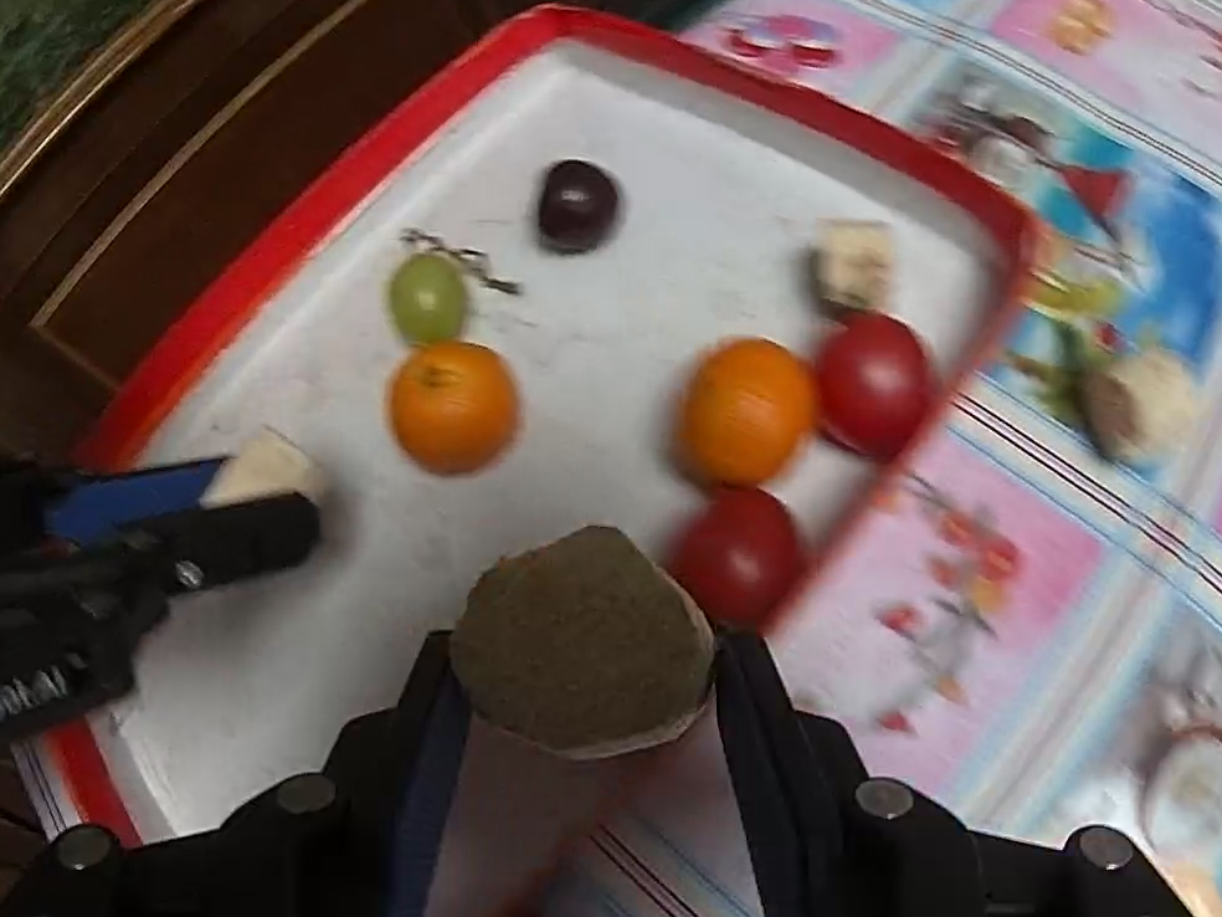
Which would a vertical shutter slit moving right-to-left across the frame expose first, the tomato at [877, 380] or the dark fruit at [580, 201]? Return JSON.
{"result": "the tomato"}

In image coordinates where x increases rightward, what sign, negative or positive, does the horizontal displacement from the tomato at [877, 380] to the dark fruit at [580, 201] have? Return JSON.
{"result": "negative"}

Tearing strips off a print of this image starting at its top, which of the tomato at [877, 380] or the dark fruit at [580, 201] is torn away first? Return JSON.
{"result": "the dark fruit"}

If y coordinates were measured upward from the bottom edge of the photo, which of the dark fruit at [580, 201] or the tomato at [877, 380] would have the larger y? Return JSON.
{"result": "the dark fruit"}

